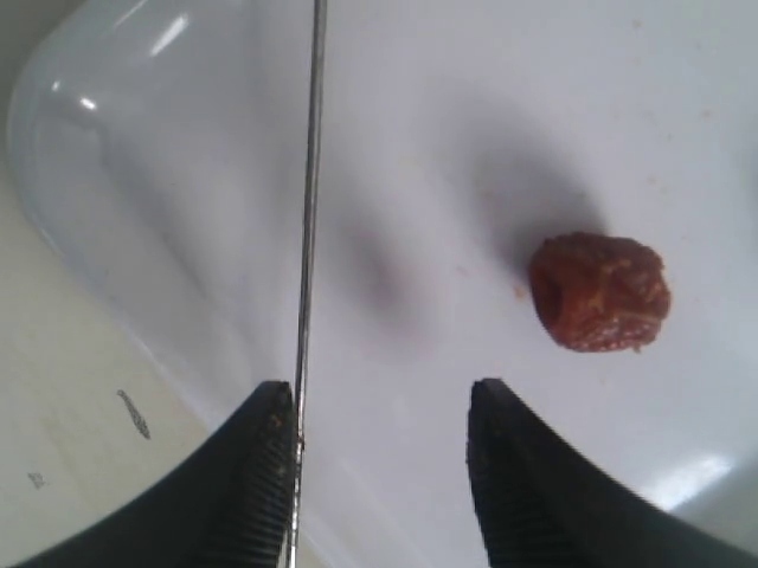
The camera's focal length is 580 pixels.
Aligning the fingers with the wrinkled reddish-brown date located at x=601, y=295, as seen in the wrist camera, takes a vertical move of 2.9 cm up.
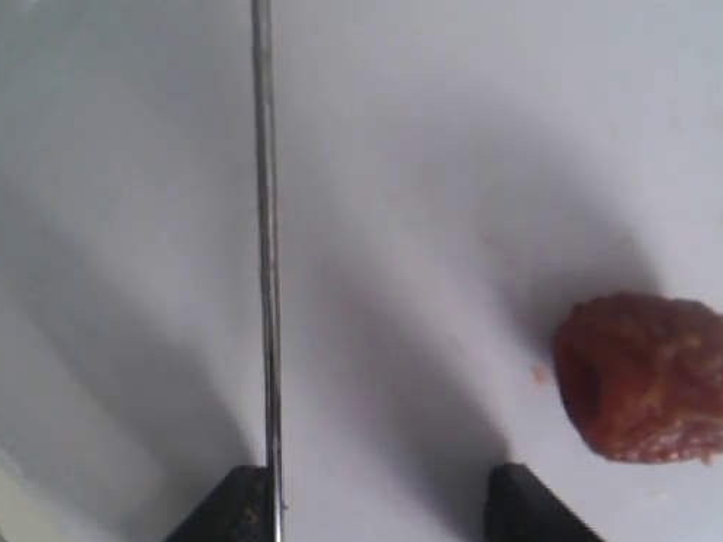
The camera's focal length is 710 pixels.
Aligning the fingers with the wrinkled reddish-brown date located at x=658, y=388, as seen in the wrist camera, takes a vertical move of 3.3 cm up.
